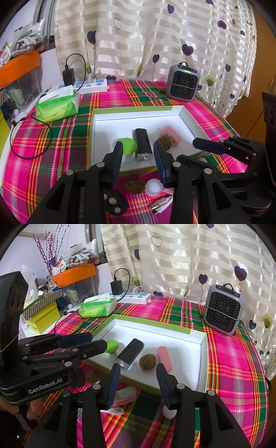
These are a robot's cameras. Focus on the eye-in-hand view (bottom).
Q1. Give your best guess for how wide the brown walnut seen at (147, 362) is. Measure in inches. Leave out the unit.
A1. 1.2

